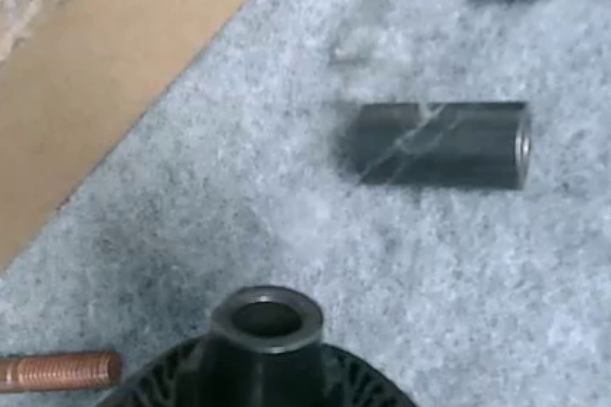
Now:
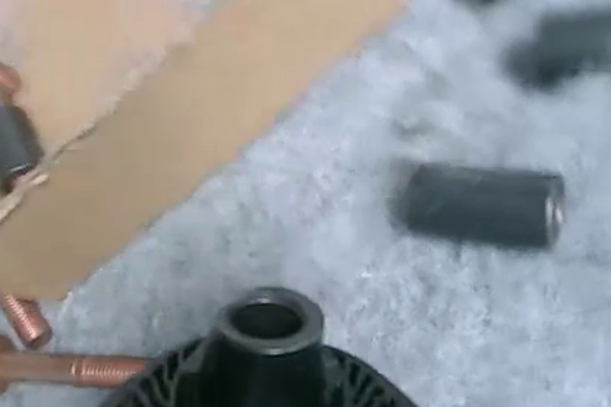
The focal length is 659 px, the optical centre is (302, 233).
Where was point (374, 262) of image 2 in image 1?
[325, 219]
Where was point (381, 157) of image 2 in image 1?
[317, 94]
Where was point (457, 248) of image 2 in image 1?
[417, 194]
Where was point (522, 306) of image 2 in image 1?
[492, 250]
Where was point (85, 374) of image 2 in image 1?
[23, 378]
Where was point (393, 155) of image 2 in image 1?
[330, 91]
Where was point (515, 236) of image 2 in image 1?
[481, 177]
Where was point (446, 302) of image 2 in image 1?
[411, 257]
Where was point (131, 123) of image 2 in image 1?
[14, 98]
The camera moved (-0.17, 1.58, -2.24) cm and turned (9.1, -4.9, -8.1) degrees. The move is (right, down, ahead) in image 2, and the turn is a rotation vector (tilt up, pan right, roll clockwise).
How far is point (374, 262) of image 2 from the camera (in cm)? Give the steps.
Same point in image 1: (325, 219)
Lens distortion: small
Corrected for the turn = (325, 219) rotated by (-9.1, 4.9, 8.1) degrees = (376, 332)
Parallax in y = 332 - 262 = 70 px
Pixels from centre = 332 - 233 = 99 px
Depth = (focal length × move down - pixels from centre × move ahead) / parallax = (659 × 1.58 - 99 × (-2.24)) / 70 = (1041.22 - (-221.76)) / 70 = 1262.98 / 70 = 18.0 cm
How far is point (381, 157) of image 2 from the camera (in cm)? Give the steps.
Same point in image 1: (317, 94)
Lens distortion: small
Corrected for the turn = (317, 94) rotated by (-9.1, 4.9, 8.1) degrees = (385, 207)
Parallax in y = 207 - 157 = 50 px
Pixels from centre = 207 - 233 = -26 px
Depth = (focal length × move down - pixels from centre × move ahead) / parallax = (659 × 1.58 - (-26) × (-2.24)) / 50 = (1041.22 - 58.24) / 50 = 982.98 / 50 = 19.7 cm
